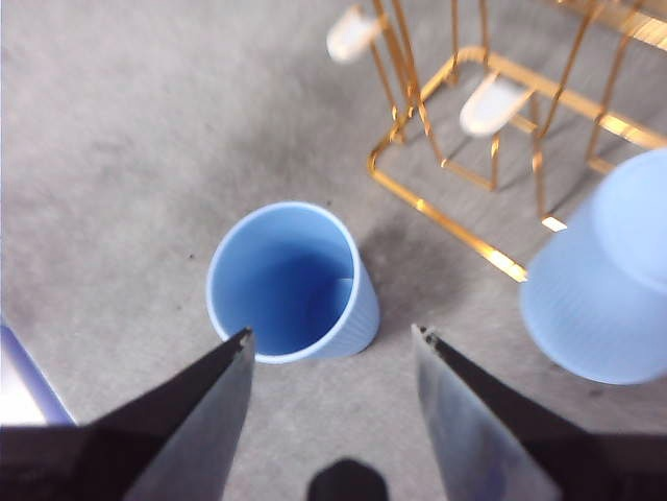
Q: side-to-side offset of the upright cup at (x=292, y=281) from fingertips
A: 34 millimetres to the left.
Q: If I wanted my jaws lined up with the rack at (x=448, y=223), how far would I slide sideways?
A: 74 millimetres to the right.
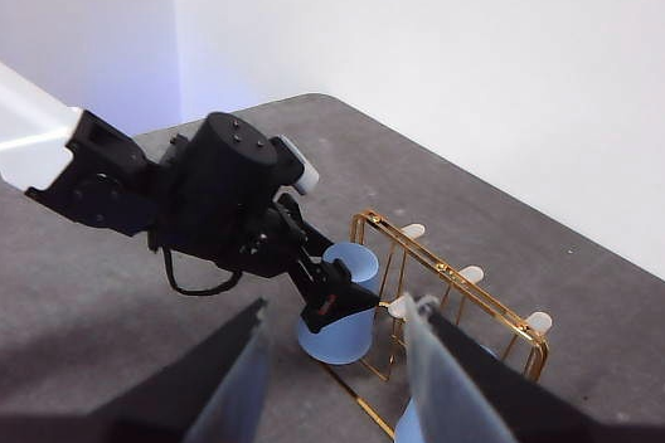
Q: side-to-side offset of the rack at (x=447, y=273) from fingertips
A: 93 millimetres to the right.
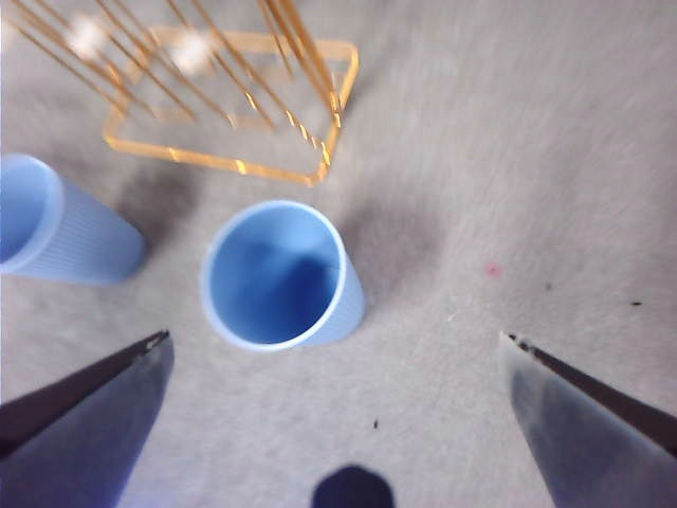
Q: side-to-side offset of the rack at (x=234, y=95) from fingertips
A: 101 millimetres to the left.
